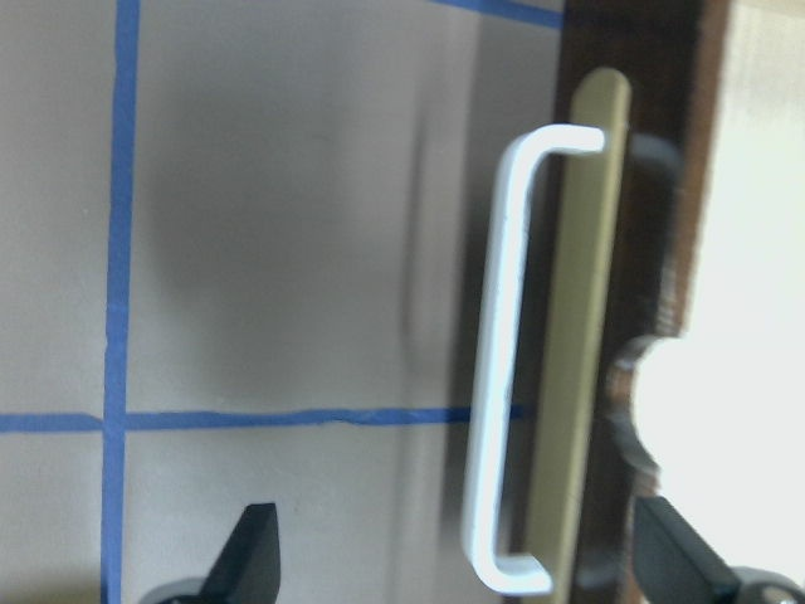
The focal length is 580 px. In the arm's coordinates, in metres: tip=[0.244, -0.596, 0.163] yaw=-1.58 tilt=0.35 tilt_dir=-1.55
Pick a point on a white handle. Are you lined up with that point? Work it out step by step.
White handle: at (503, 365)
Spot straight below the gripper: (321, 377)
Gap right in the image ≈ 0.037 m
Gap up in the image ≈ 0.031 m
Image right, in the arm's axes = (cos(yaw), sin(yaw)) = (cos(-1.58), sin(-1.58)) = (-0.009, -1.000)
Image up, in the arm's axes = (-sin(yaw), cos(yaw)) = (1.000, -0.009)
Move = gap right × image right + gap up × image up = 0.037 × (-0.009, -1.000) + 0.031 × (1.000, -0.009) = (0.031, -0.037) m
Target = tip + move = (0.244, -0.596) + (0.031, -0.037) = (0.275, -0.633) m
Length of the move = √(0.031² + (-0.037)²) = 0.048 m
Lined up (within 0.02 m)? 0.048 ≥ 0.02, so no
